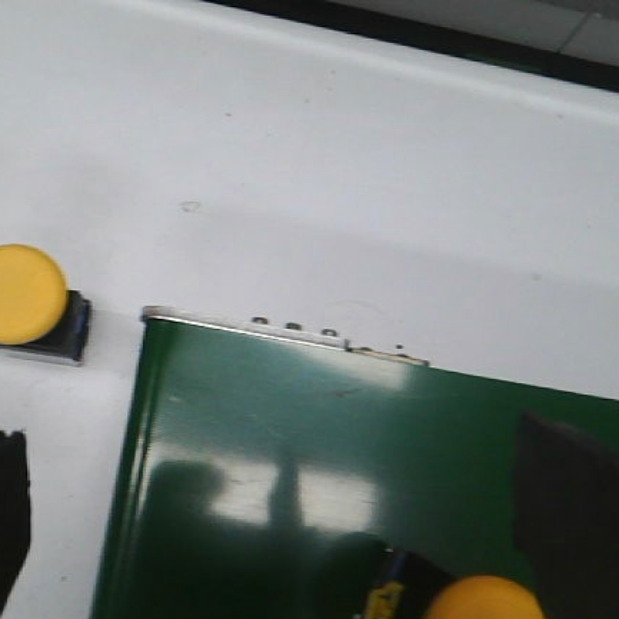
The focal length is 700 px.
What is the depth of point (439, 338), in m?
0.351
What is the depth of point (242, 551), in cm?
25.2
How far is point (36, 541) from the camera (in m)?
0.308
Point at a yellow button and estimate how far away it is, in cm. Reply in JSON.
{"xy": [15, 286], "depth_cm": 26.1}
